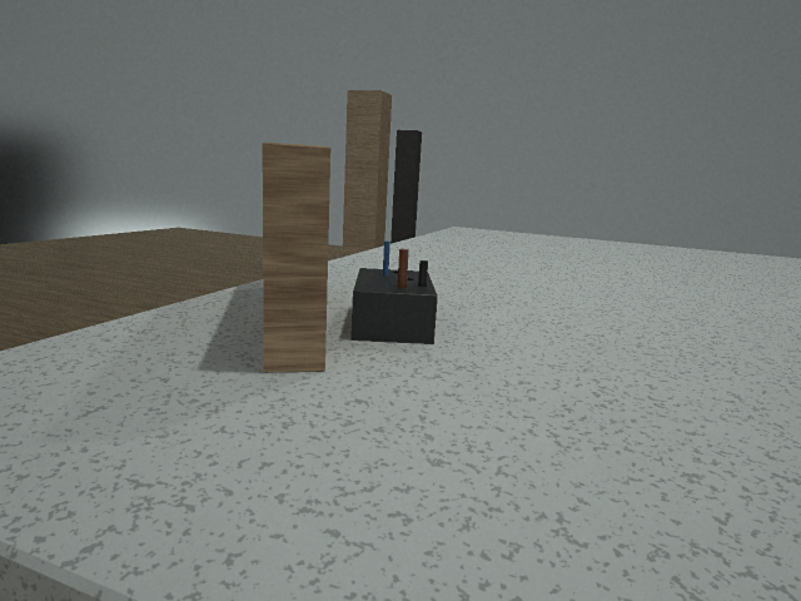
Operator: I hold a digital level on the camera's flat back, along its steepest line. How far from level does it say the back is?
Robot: 76 degrees
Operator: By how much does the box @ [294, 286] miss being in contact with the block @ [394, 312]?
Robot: 19 mm
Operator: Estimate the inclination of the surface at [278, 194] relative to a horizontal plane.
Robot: 90 degrees
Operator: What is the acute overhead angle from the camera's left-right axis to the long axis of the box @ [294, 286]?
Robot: 78 degrees
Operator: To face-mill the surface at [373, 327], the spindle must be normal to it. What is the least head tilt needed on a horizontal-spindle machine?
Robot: 0 degrees
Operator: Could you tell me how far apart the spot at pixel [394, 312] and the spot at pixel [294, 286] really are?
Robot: 81 mm
